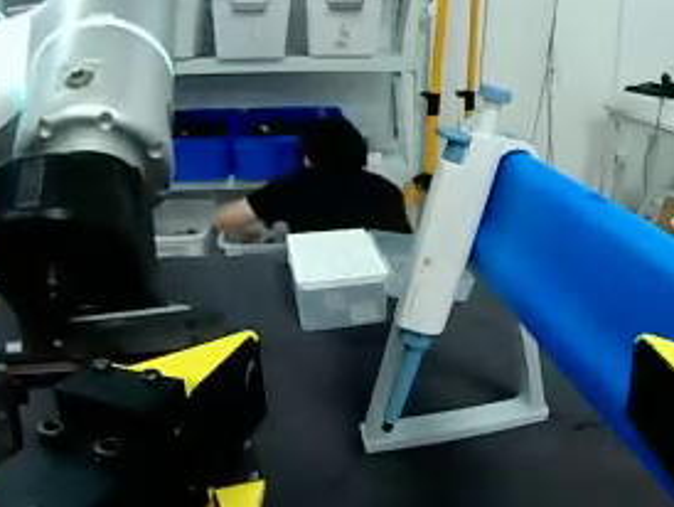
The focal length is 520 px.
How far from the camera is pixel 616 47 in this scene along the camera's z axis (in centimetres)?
232.2

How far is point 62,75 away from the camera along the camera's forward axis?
0.240 metres

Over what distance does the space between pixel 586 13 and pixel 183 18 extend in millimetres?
1982

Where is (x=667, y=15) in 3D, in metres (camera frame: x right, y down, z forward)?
(1.843, -1.311, 2.266)

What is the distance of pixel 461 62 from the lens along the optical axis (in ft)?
7.423

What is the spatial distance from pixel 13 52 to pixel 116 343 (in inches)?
8.33

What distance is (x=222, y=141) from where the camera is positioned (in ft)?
5.712

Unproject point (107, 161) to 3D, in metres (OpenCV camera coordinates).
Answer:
(-0.109, -0.038, 0.224)

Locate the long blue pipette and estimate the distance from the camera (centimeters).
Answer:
(446, 244), 27.6 centimeters

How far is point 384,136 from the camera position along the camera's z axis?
2.381m

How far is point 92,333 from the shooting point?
0.207 meters

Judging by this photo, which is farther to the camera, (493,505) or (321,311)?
(321,311)

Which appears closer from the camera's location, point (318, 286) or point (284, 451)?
point (284, 451)

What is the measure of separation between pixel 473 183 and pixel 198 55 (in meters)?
1.673

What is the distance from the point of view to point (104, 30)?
0.263 m

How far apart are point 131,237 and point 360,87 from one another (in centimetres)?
222.0

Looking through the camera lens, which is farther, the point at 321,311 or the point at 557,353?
the point at 321,311

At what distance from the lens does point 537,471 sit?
378 mm
